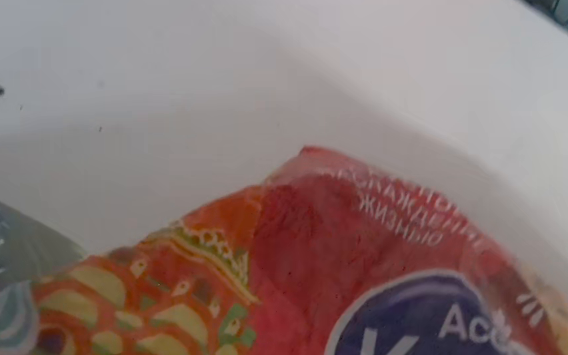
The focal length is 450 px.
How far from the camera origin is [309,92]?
286 millimetres

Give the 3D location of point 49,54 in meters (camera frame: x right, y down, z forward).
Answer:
(-0.124, -0.061, 0.308)

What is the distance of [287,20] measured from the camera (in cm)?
31.1

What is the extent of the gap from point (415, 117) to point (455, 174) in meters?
0.042

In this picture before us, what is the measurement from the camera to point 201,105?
0.939 ft

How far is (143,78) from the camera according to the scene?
297mm

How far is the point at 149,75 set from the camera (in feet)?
0.977

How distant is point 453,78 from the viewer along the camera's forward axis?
11.15 inches

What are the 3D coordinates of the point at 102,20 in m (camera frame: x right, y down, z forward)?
(-0.100, -0.082, 0.317)

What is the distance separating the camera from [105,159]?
0.274 meters

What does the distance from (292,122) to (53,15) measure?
0.496 ft

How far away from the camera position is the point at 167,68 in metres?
0.299

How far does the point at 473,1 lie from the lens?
1.021ft

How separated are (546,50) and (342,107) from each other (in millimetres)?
149

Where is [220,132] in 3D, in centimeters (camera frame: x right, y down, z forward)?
(-3.2, -2.1, 27.7)
